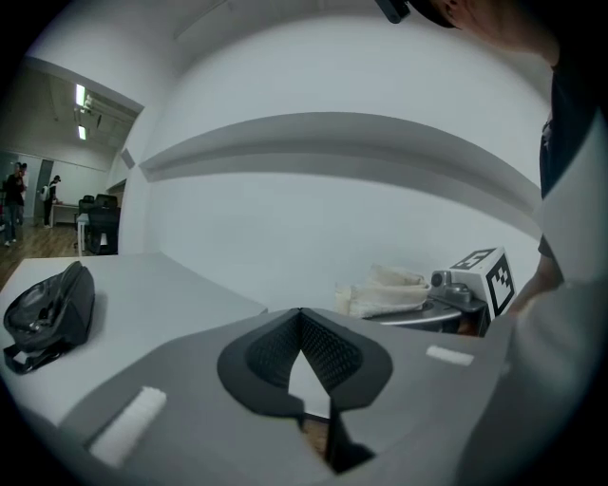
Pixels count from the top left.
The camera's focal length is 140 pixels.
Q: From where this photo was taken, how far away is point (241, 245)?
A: 62.6cm
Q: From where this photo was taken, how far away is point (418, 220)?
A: 42.7cm
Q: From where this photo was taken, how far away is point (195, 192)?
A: 73.1cm
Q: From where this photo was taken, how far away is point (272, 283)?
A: 58.2cm
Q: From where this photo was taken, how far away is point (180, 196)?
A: 77.9cm
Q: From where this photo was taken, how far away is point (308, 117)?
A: 39.0cm
